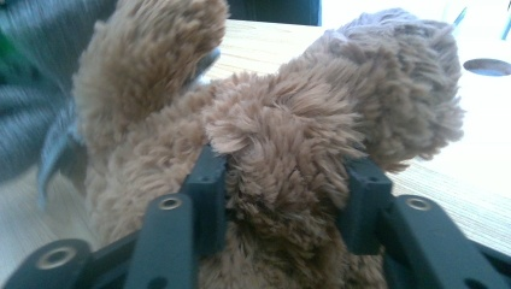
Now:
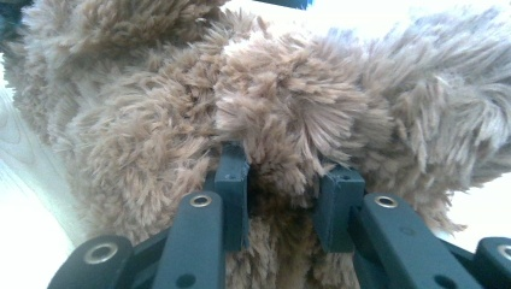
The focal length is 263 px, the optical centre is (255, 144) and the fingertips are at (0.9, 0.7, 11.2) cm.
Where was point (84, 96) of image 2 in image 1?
[112, 173]
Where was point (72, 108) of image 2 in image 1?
[103, 185]
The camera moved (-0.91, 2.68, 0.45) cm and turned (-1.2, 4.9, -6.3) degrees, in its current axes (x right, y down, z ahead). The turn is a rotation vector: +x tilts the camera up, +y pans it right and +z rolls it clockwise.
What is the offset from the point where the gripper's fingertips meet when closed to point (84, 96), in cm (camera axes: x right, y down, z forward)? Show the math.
Match in image 1: (112, 173)
Lens distortion: small
Without the rotation = (112, 173) rotated by (1.2, -4.9, 6.3) degrees = (79, 151)
Shift in y = 151 − 96 = 55 px
Pixels from centre = 151 − 144 = 7 px
Depth = (focal length × move down − pixels from centre × move ahead) ÷ shift = (263 × 2.68 − 7 × 0.45) ÷ 55 = (704.84 − 3.15) ÷ 55 = 701.69 ÷ 55 = 12.8 cm
Right of the camera = (x − centre x) × depth ÷ focal length = (84 − 255) × 12.8 ÷ 263 = -8.3 cm
Down from the camera = (y − centre y) × depth ÷ focal length = (96 − 144) × 12.8 ÷ 263 = -2.3 cm
Offset = (right, down, depth) − fingertips = (-8.3, -2.3, 12.8) − (0.9, 0.7, 11.2) = (-9.2, -3.0, 1.6) cm
If I closed now, would that point be between the fingertips? no
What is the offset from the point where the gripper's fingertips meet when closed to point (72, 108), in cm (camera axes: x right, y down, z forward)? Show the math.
Match in image 1: (103, 185)
Lens distortion: small
Without the rotation = (103, 185) rotated by (1.2, -4.9, 6.3) degrees = (68, 162)
Shift in y = 162 − 108 = 54 px
Pixels from centre = 162 − 144 = 18 px
Depth = (focal length × move down − pixels from centre × move ahead) ÷ shift = (263 × 2.68 − 18 × 0.45) ÷ 54 = (704.84 − 8.1) ÷ 54 = 696.74 ÷ 54 = 12.9 cm
Right of the camera = (x − centre x) × depth ÷ focal length = (72 − 255) × 12.9 ÷ 263 = -9.0 cm
Down from the camera = (y − centre y) × depth ÷ focal length = (108 − 144) × 12.9 ÷ 263 = -1.8 cm
Offset = (right, down, depth) − fingertips = (-9.0, -1.8, 12.9) − (0.9, 0.7, 11.2) = (-9.9, -2.5, 1.7) cm
If I closed now, would that point be between the fingertips? no
